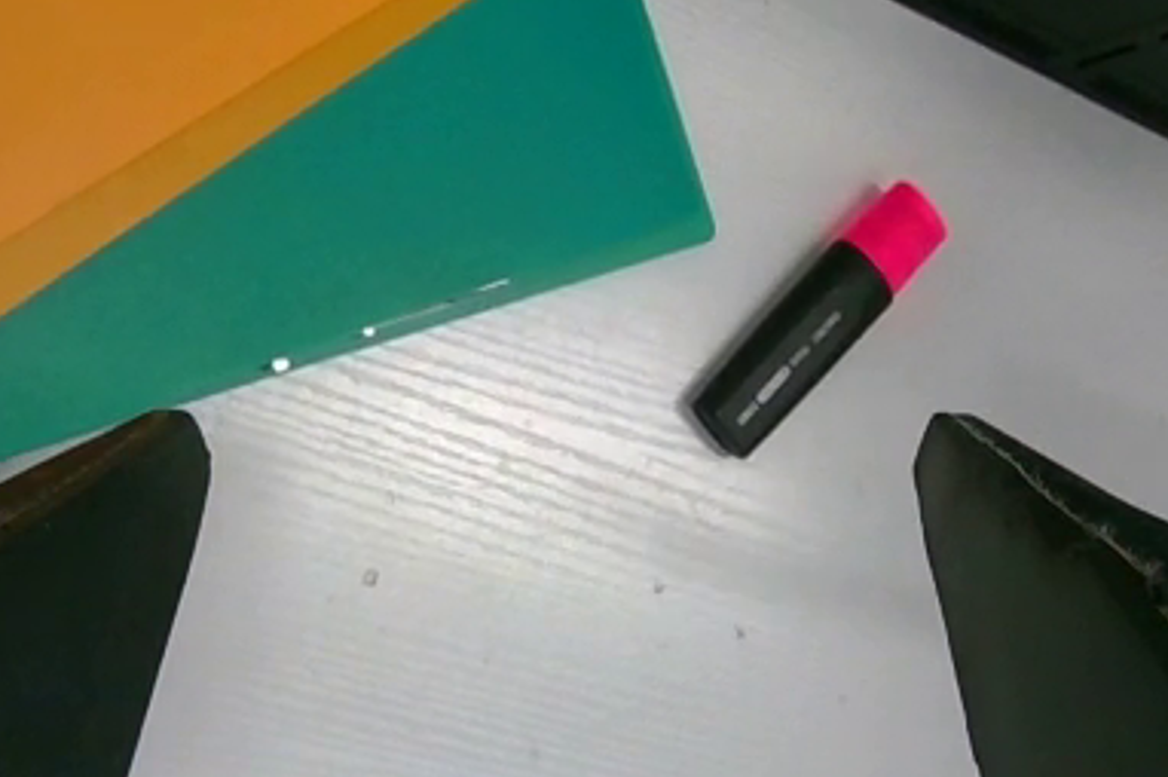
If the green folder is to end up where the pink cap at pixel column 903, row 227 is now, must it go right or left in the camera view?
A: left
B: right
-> B: right
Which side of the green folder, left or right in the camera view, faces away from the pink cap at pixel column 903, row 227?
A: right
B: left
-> B: left
